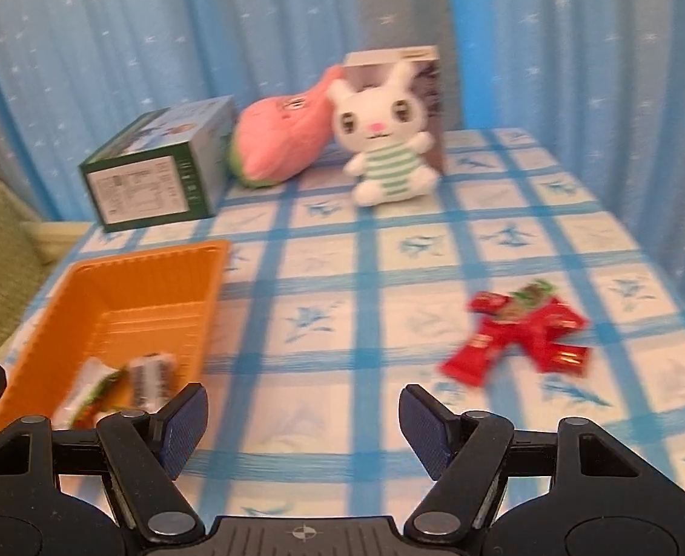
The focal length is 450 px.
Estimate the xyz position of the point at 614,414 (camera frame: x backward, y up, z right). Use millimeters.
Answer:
(-319, -113, 231)

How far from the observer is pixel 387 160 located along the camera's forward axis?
1.904 feet

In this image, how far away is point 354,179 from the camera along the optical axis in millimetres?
693

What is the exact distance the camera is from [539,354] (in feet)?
1.214

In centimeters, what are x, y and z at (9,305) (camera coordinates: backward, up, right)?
(-103.8, -7.7, -94.7)

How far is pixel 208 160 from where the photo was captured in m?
0.654

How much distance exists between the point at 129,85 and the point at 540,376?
105.3 centimetres

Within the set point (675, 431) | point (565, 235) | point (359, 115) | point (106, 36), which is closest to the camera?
point (675, 431)

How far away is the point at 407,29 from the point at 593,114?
38.6 cm

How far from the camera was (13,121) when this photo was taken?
110.4 centimetres

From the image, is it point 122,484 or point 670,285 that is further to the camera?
point 670,285

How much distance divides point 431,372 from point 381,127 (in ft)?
1.071

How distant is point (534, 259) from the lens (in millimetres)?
485

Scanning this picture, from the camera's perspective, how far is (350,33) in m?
0.798

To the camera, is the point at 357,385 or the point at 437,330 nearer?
the point at 357,385

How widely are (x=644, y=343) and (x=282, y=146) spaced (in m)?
0.543

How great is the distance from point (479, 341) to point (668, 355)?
200 millimetres

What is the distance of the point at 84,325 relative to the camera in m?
0.471

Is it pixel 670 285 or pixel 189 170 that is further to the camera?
pixel 189 170

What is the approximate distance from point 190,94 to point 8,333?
845 millimetres

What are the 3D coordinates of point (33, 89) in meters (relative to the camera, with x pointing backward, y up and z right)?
(-1.026, 0.570, -0.902)

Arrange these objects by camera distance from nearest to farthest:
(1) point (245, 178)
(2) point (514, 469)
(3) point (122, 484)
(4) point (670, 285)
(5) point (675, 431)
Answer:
(3) point (122, 484) → (2) point (514, 469) → (5) point (675, 431) → (4) point (670, 285) → (1) point (245, 178)

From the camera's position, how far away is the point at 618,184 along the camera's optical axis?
0.783 metres
